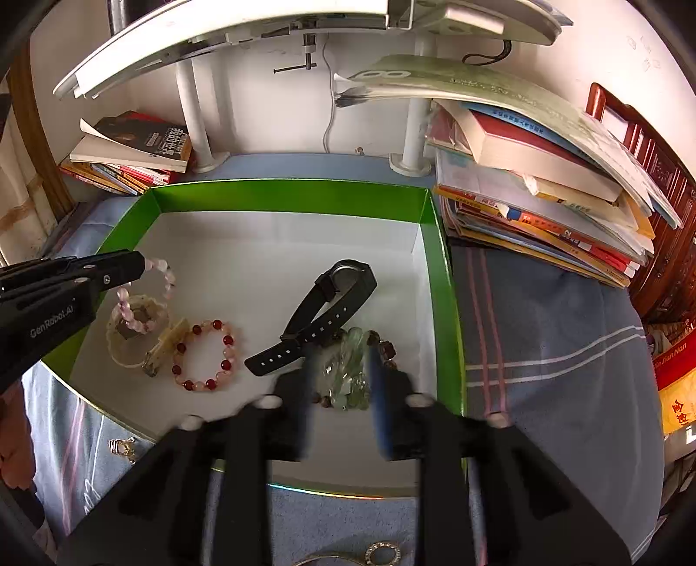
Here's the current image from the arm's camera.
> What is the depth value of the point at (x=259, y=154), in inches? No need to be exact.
16 in
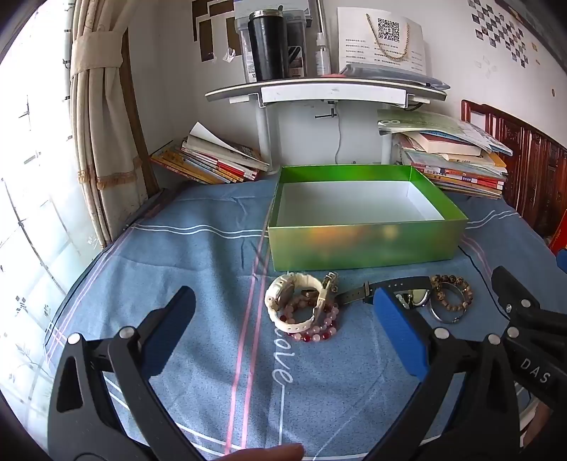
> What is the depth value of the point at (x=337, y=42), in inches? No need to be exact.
15 in
